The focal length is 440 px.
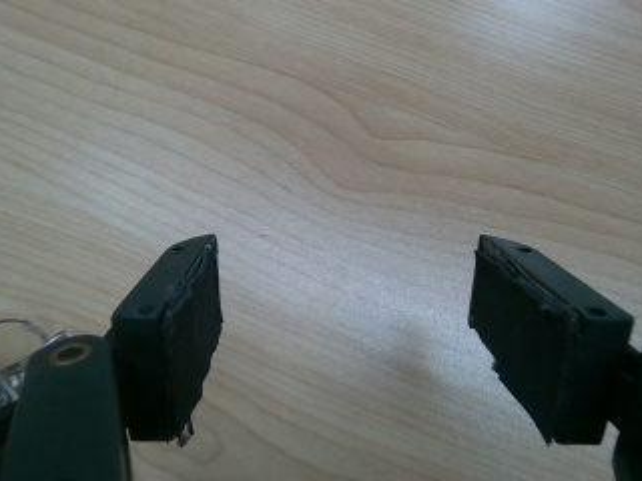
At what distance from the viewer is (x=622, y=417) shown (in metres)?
0.068

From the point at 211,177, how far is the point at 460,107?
0.098 m

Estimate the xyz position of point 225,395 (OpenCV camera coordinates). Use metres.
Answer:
(-0.029, 0.047, 0.132)

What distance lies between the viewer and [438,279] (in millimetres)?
145

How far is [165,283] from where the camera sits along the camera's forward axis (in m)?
0.077

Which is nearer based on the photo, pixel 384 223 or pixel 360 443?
pixel 360 443

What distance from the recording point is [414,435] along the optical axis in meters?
0.128

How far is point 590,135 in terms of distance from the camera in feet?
0.540

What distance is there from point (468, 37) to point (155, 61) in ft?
0.427

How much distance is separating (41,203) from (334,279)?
4.34 inches

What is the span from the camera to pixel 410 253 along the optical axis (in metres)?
0.148

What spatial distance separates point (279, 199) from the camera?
0.155 metres

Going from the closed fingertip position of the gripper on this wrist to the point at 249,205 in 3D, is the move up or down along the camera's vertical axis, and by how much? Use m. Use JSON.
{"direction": "up", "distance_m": 0.019}

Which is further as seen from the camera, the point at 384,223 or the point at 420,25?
the point at 420,25

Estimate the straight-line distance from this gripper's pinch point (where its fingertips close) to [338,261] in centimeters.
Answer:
3.4

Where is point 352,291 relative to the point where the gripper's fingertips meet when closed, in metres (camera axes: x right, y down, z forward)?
(0.005, 0.010, 0.031)

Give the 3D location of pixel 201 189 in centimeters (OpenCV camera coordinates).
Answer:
(-4.3, -1.9, 15.7)

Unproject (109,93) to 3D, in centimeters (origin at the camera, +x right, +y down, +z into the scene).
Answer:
(-8.6, -6.0, 17.3)

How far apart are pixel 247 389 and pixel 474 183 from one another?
105 millimetres

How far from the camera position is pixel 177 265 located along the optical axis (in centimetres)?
8.4

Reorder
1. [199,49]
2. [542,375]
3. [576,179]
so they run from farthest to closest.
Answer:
[199,49]
[576,179]
[542,375]

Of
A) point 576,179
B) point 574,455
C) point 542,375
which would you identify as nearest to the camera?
point 542,375

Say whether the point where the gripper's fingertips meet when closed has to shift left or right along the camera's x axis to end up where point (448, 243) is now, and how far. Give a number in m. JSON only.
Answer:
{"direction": "right", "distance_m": 0.038}

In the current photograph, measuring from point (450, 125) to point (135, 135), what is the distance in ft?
0.395

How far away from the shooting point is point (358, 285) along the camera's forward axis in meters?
0.144

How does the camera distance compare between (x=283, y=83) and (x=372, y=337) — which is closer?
(x=372, y=337)

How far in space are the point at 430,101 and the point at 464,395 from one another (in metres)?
0.108
